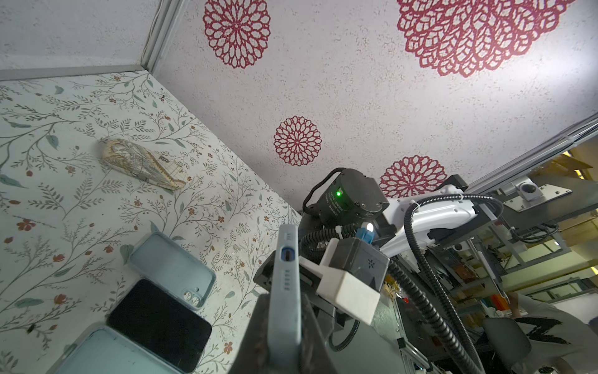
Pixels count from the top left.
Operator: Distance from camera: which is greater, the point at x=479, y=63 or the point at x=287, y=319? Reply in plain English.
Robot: My answer is the point at x=479, y=63.
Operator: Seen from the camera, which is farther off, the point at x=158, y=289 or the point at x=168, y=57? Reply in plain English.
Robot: The point at x=168, y=57 sits farther back.
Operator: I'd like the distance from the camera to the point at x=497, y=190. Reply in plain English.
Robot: Depth: 25.8 in.
